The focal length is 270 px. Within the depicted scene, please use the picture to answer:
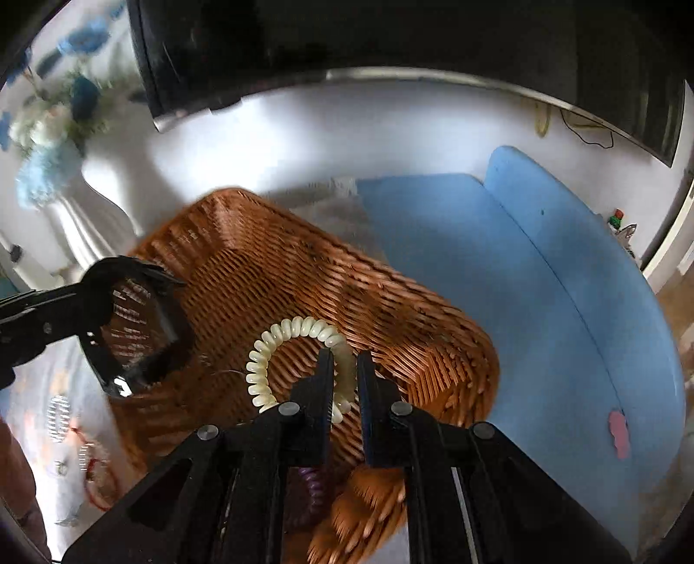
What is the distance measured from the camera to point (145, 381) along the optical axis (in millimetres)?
79

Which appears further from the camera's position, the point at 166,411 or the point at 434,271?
the point at 434,271

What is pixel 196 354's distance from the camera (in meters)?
0.183

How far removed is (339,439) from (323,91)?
328 millimetres

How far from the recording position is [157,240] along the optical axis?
0.680ft

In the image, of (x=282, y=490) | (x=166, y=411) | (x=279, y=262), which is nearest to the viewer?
(x=282, y=490)

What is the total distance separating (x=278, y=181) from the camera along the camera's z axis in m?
0.323

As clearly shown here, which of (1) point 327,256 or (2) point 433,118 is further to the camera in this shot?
(2) point 433,118

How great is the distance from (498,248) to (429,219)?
0.085 m

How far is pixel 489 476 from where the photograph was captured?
0.048 metres

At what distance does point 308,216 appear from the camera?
10.98 inches

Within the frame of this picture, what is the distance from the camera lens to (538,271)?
230 millimetres

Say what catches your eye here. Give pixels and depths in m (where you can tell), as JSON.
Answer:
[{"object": "red cord bracelet", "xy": [100, 482]}, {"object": "purple coil", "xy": [312, 485], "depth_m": 0.120}, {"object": "blue mat", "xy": [541, 303], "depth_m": 0.207}, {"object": "watch", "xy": [143, 339]}, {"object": "cream spiral bracelet", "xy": [277, 339]}, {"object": "bead bracelet", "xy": [59, 411]}]

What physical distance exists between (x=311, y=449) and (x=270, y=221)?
18.4 cm

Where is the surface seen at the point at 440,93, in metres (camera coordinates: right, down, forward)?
(0.116, -0.242, 0.249)

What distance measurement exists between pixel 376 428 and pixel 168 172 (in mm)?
370

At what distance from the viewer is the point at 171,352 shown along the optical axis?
8.7cm

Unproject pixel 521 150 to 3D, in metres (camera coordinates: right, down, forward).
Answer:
(0.278, -0.220, 0.315)
